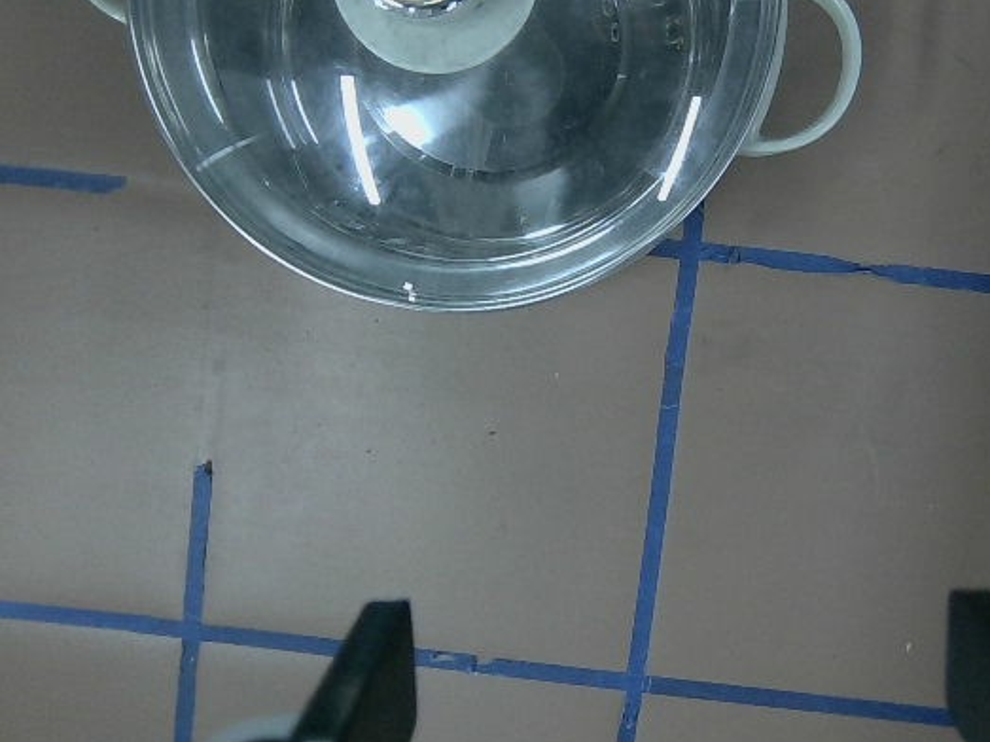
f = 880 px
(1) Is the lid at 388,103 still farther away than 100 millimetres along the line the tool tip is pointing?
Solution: yes
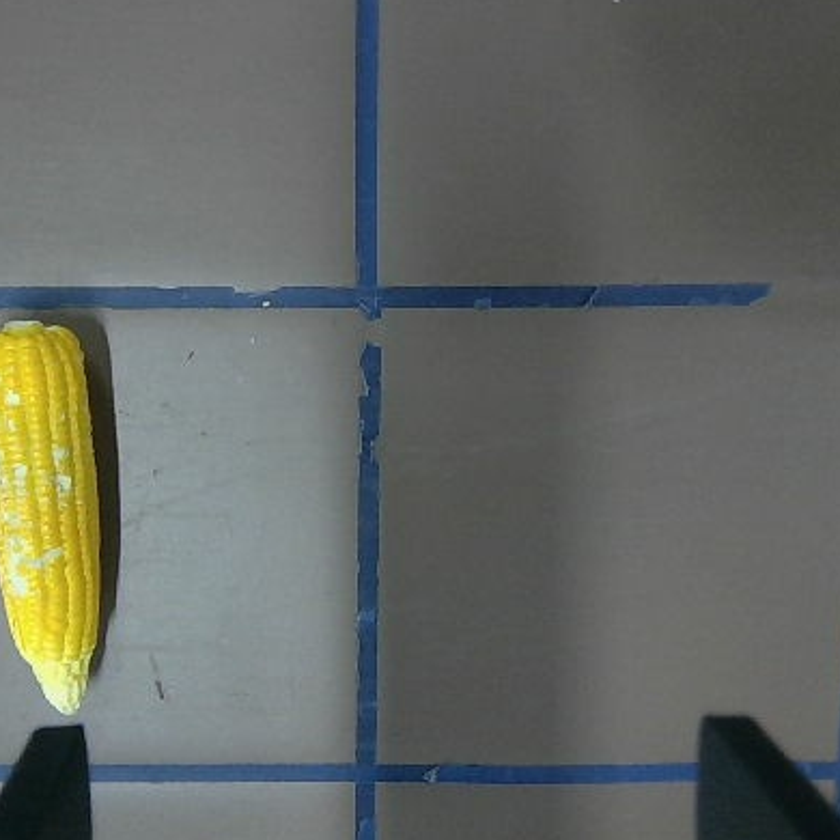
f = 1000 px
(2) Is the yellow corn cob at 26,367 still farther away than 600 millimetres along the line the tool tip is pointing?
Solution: no
